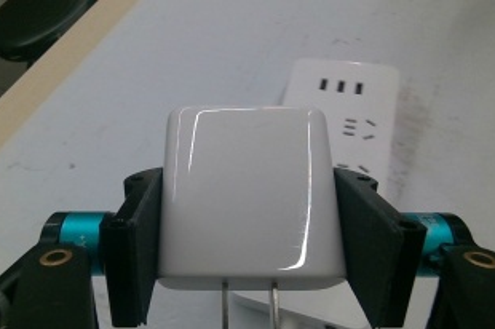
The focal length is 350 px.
[request] If the power strip near (345,88) gets picked up only if it is not farther from the camera than the white charger block near (251,222), does the power strip near (345,88) get picked up?
[reply] No.
[request] With depth measured from the camera, does `depth(the white charger block near (251,222)) > depth(the power strip near (345,88))` hold?
[reply] No.
[request] If you stood in front of the camera facing into its lens, which hand would be on the side of the power strip near (345,88): left or right?
[reply] Left.
[request] If this photo were flipped left-to-right, on which side would the power strip near (345,88) appear, right or left?
[reply] Left.
